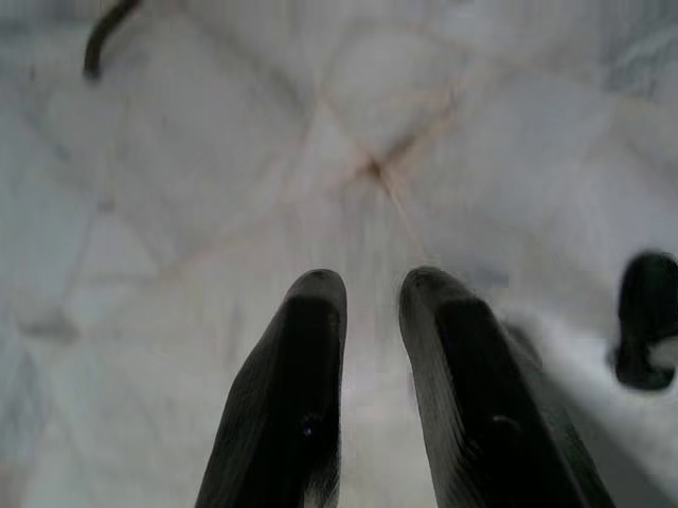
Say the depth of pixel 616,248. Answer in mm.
Approximately 621mm
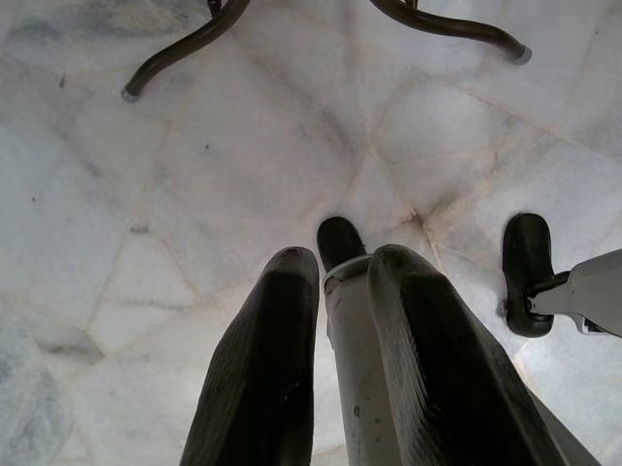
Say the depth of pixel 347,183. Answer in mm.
Approximately 662mm
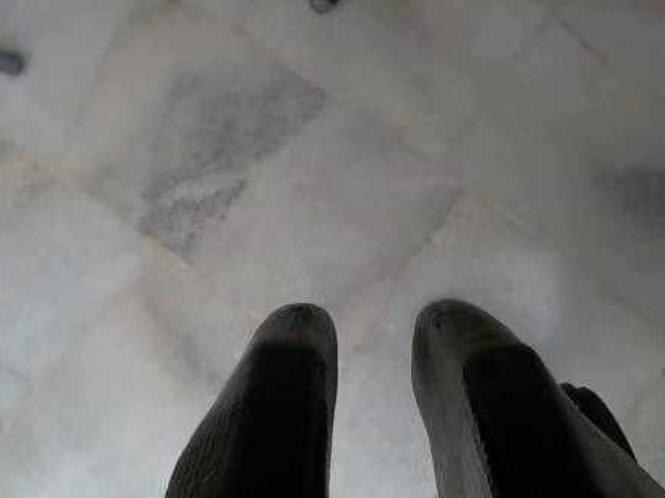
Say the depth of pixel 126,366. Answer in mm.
Approximately 726mm
